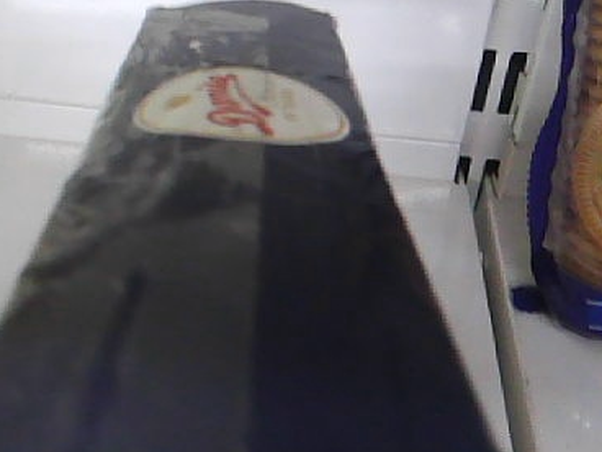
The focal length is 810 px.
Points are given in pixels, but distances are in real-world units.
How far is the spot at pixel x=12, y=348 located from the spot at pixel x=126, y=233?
About 1.9 centimeters apart.
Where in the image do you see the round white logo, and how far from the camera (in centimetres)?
x=239, y=103, 11.7 centimeters
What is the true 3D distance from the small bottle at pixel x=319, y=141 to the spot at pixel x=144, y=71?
I can't tell, because I don't see any small bottle.
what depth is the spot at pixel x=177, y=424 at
The depth is 6.1 centimeters.
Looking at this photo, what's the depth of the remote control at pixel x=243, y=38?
This image doesn't seem to have a remote control in it.
